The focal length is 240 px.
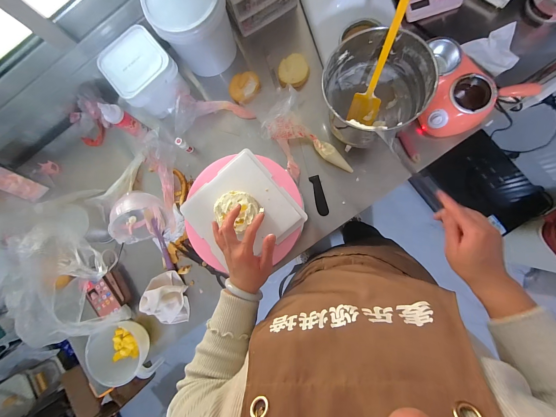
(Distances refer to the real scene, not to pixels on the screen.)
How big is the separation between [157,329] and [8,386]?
4.517 ft

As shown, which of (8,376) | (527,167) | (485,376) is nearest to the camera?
(485,376)

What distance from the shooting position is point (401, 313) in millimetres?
299

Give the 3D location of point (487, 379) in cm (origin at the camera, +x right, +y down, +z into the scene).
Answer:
(19.2, 15.7, 22.0)

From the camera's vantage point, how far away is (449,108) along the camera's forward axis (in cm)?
62.1

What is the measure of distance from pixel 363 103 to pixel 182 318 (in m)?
0.774

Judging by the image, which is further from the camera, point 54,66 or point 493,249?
point 54,66

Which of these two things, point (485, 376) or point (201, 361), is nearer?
point (485, 376)

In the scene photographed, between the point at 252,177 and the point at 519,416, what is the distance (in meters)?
0.530

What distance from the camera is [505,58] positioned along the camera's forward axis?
61.8 cm

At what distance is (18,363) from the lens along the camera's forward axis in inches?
51.88

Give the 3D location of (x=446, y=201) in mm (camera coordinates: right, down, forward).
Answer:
(271, -12, 386)

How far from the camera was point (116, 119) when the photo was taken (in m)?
0.648

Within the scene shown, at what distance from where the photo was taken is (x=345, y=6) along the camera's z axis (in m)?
0.672

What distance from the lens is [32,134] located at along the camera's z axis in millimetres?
788

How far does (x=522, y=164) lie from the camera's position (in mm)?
1042

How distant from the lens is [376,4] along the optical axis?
2.234 feet

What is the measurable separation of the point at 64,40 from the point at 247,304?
824mm

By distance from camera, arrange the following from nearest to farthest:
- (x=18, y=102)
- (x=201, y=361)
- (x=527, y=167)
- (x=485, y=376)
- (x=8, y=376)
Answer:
(x=485, y=376) → (x=201, y=361) → (x=18, y=102) → (x=527, y=167) → (x=8, y=376)

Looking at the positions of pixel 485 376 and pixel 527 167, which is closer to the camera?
pixel 485 376

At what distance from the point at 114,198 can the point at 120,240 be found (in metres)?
0.134

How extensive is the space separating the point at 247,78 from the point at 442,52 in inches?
20.53

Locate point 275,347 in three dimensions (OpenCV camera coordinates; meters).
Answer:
(-0.003, 0.175, 0.302)
